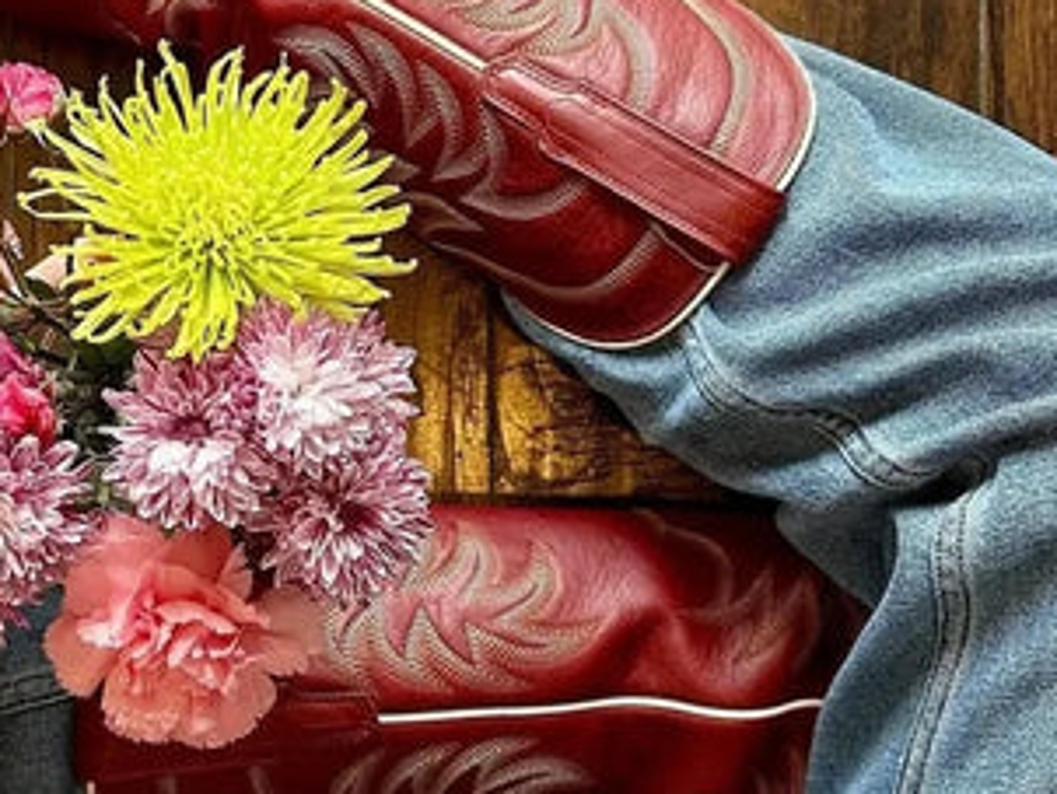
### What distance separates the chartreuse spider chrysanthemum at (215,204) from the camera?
about 26.7 in

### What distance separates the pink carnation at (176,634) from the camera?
about 27.8 in

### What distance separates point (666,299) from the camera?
about 39.4 in

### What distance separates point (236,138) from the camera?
about 27.0 in

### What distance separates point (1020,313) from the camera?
about 37.8 in

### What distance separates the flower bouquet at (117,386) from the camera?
about 29.2 in

